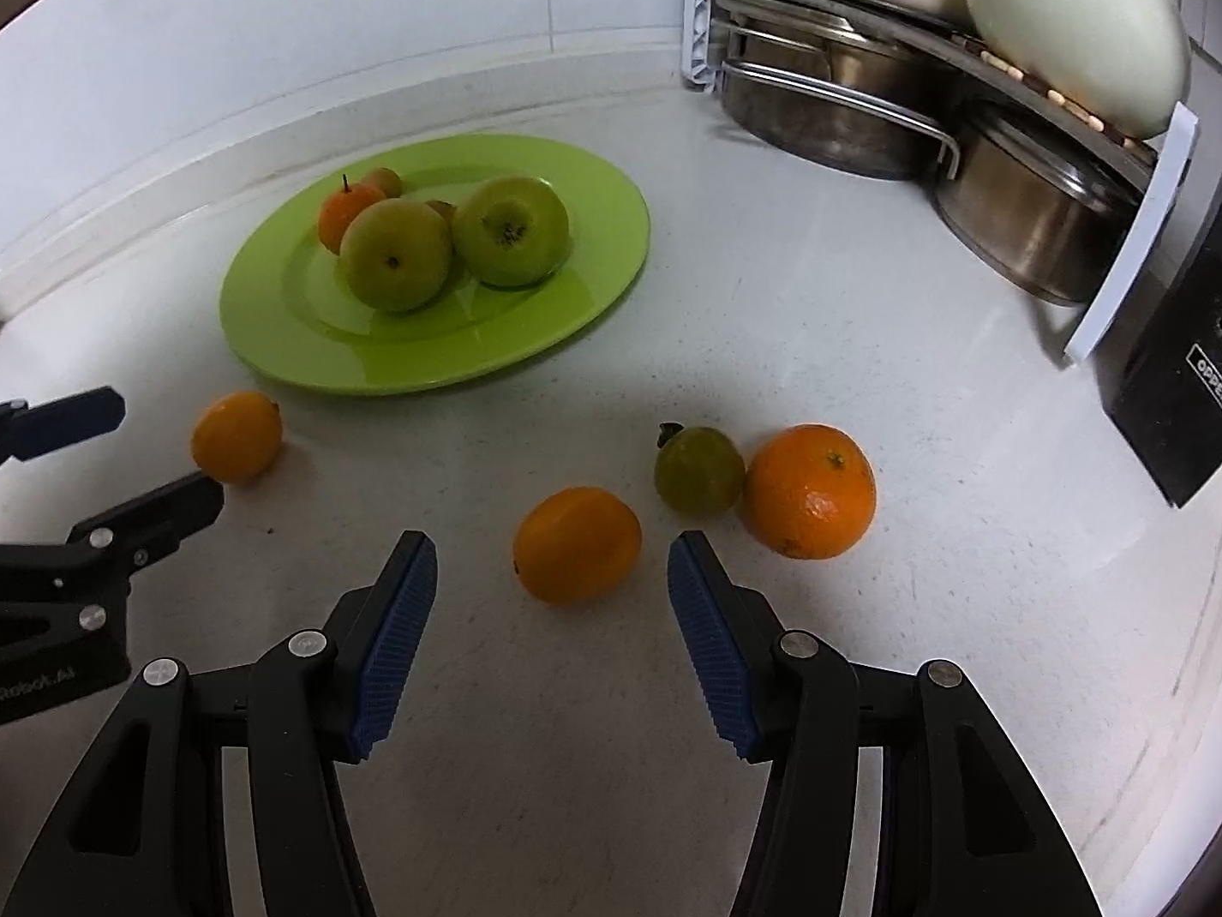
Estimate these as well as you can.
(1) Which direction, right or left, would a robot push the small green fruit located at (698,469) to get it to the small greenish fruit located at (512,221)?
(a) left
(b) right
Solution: a
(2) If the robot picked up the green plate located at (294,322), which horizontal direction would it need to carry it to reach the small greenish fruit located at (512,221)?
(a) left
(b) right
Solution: b
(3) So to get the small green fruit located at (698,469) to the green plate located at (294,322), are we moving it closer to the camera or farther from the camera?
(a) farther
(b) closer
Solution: a
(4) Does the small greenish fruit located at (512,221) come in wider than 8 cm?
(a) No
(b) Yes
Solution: a
